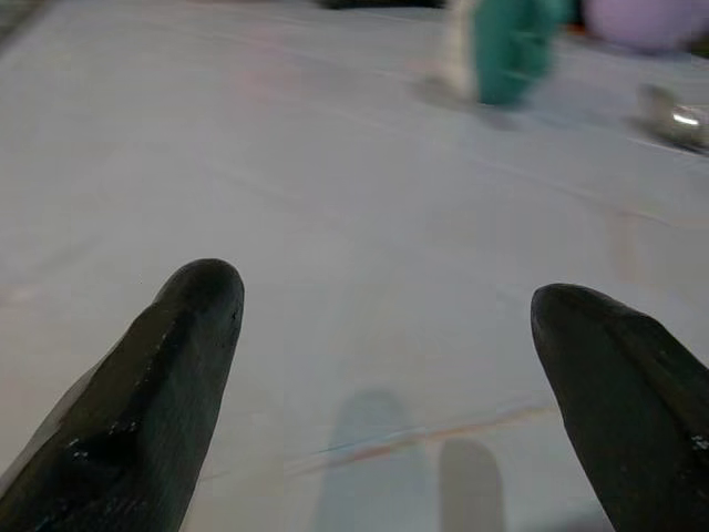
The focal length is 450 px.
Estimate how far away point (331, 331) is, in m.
0.16
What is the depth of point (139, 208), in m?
0.21
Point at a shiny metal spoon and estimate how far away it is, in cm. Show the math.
Position in the image: (680, 124)
Edge pixels: (664, 138), (681, 105)
Apparent size = sqrt((681 - 664)^2 + (138 - 105)^2) = 37 px
Physical size: about 2.4 cm
Depth = focal length * physical size / apparent size = 450 * 2.4 / 37 = 29.2 cm
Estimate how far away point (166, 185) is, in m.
0.22
